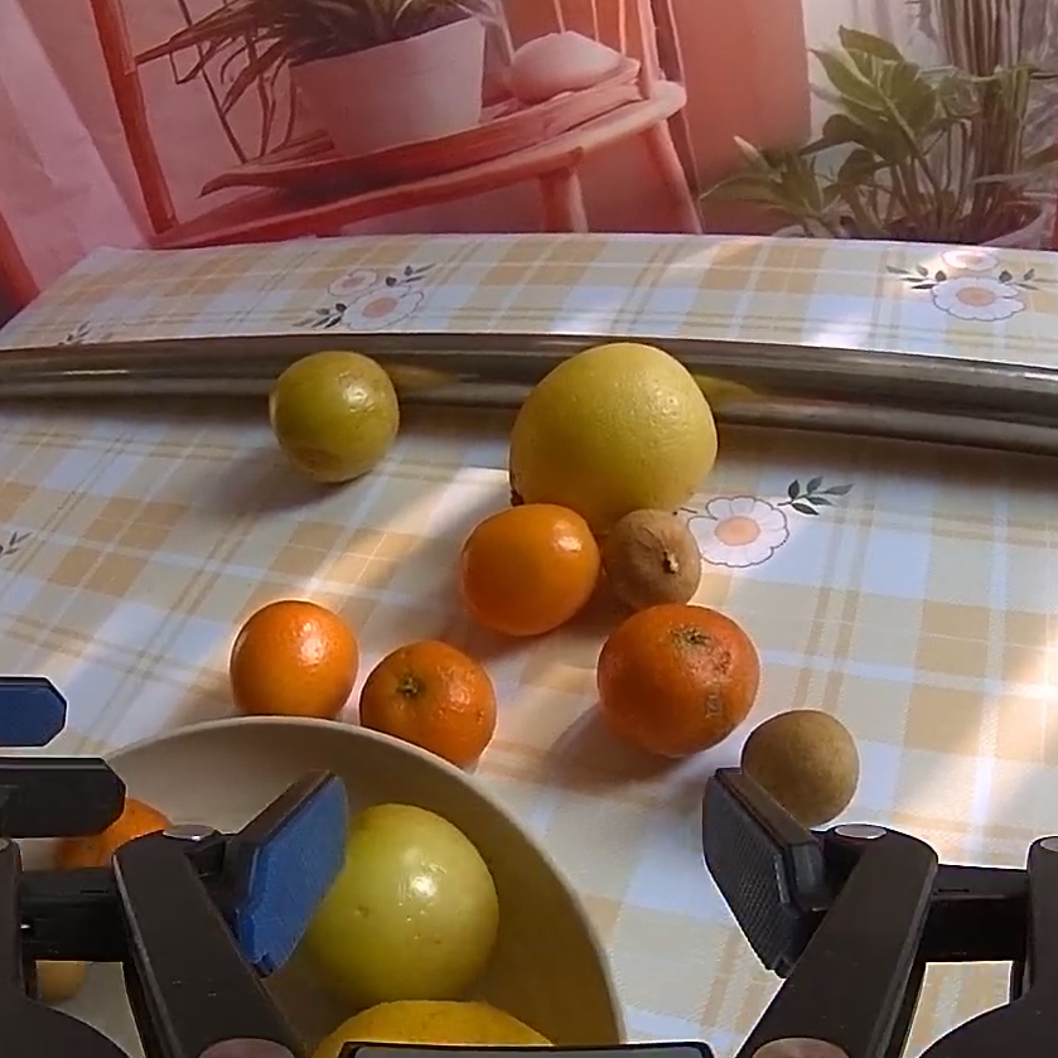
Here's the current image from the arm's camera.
Which direction, as seen by the camera, would carry the yellow lemon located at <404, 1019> toward the brown nut-like fruit located at <648, 552> rather than away from it: left or right? Format: JSON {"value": "right"}
Suppose a depth sensor read the small orange located at <530, 564> as exactly as far away as the yellow lemon, and the reading for the yellow lemon was accurate. Was the reading for the small orange located at <530, 564> too low or too high? Format: JSON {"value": "too low"}
Which way, left or right in the image, would the brown nut-like fruit located at <648, 552> be shoved if the yellow lemon were pushed straight into it? Format: JSON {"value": "right"}
